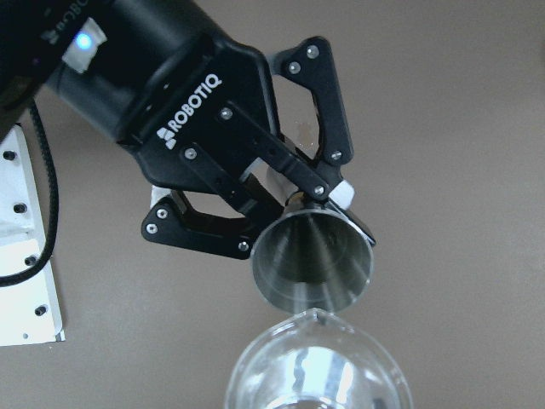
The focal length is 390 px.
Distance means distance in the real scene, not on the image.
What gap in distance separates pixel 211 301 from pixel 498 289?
0.991ft

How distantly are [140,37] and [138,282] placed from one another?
13.76 inches

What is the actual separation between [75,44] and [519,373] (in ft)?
1.58

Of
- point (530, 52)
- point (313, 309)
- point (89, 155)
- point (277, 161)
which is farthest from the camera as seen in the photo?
point (89, 155)

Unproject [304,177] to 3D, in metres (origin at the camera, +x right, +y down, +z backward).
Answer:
(0.015, -0.012, -0.191)

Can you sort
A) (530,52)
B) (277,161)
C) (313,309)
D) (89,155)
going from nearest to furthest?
1. (313,309)
2. (277,161)
3. (530,52)
4. (89,155)

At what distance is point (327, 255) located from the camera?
0.599 ft

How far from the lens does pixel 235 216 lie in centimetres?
42.9

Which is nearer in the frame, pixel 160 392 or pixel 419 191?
pixel 419 191

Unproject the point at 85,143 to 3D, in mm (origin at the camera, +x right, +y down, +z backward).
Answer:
(-211, -67, -441)

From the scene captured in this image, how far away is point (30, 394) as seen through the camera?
48.9 centimetres

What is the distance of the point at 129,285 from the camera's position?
0.45 meters

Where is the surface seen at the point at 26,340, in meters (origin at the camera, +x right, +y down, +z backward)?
(-0.297, 0.165, -0.472)

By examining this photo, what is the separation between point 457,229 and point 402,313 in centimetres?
10.4

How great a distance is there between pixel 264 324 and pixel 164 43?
344 millimetres

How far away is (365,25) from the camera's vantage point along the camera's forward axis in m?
0.39

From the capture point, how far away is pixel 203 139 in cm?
18.7

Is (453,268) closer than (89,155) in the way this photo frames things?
Yes

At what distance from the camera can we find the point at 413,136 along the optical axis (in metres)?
0.39

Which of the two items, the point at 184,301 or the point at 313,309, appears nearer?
the point at 313,309

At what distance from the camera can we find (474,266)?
0.40 metres

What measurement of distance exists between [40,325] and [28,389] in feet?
0.32

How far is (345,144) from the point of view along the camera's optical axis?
18.7 cm
